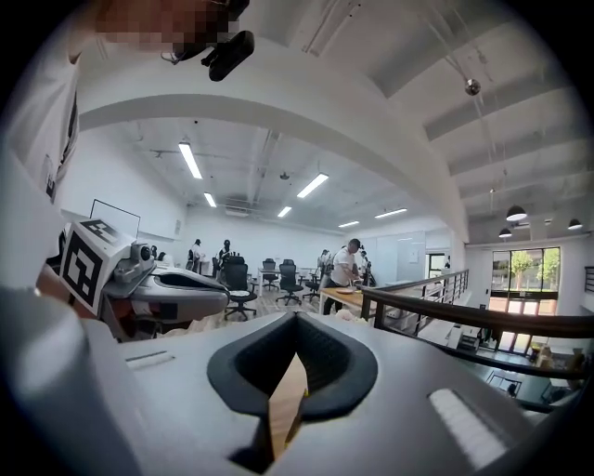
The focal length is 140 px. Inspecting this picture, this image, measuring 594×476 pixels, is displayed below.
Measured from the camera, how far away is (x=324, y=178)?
2.656 m

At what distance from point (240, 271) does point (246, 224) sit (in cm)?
295.7

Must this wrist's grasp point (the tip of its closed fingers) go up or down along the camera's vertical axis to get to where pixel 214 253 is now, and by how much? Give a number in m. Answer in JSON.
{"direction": "down", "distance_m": 0.468}

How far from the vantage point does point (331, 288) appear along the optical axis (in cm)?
224.1

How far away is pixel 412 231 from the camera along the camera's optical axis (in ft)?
13.498

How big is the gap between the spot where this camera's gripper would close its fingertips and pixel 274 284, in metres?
5.440

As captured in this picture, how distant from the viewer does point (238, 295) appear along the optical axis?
2354 millimetres

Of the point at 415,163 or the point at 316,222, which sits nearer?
the point at 415,163

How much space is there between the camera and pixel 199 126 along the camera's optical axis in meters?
1.863

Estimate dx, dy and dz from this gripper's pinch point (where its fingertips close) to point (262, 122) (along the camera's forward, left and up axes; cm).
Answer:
(73.0, 24.3, 91.9)

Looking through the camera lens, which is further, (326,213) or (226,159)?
(326,213)

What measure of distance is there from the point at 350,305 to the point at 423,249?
13.994ft

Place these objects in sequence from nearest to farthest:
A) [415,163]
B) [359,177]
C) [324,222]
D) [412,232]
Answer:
[415,163], [359,177], [412,232], [324,222]

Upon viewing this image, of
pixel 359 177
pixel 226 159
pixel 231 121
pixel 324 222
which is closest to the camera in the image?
pixel 231 121

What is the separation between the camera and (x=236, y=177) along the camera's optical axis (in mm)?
3779

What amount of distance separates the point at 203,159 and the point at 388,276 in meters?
7.112

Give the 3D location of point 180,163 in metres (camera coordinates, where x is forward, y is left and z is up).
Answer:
(2.721, 2.969, 1.979)

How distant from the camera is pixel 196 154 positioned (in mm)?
2553

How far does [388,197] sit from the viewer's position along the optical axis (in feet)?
14.953

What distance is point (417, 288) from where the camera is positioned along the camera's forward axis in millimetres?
1432

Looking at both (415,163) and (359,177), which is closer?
(415,163)

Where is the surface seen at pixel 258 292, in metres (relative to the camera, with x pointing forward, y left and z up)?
(4.310, 1.223, -1.687)

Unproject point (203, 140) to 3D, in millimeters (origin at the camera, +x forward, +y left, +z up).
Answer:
(2244, 1926, 2071)

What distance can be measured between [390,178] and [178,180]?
5.373 metres

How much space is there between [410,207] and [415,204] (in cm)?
21.9

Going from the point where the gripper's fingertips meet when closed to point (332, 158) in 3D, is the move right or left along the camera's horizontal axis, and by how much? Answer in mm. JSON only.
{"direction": "right", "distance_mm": 887}

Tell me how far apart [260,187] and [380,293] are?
4.435m
